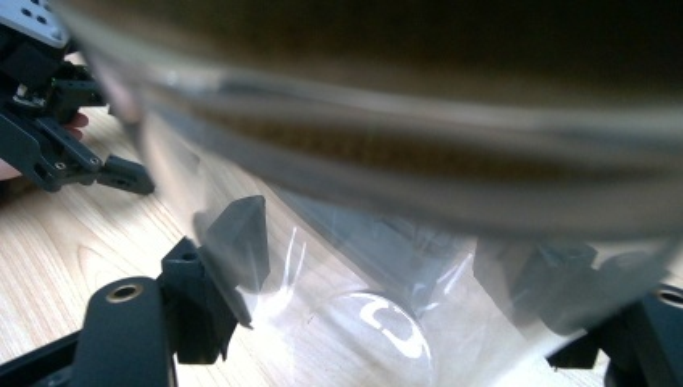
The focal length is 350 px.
Between the point at [165, 192] and the point at [52, 279], the object deeper in the scene is the point at [165, 192].
Between the point at [215, 292] and the point at [248, 368], the object deeper in the scene is the point at [248, 368].
Between the point at [82, 266] and the point at [202, 270], the object deeper in the scene is the point at [82, 266].
From where the picture was taken, the point at [58, 223] is about 26.2 centimeters away.
The estimated distance from the point at [82, 266] to the point at [202, 270] is 22.2 centimeters.
Measured in 3D, the distance from the point at [215, 292] to the point at [165, 192] is 23.5 centimeters.
The point at [248, 368] and the point at [58, 223] sit about 19.3 centimeters from each other.
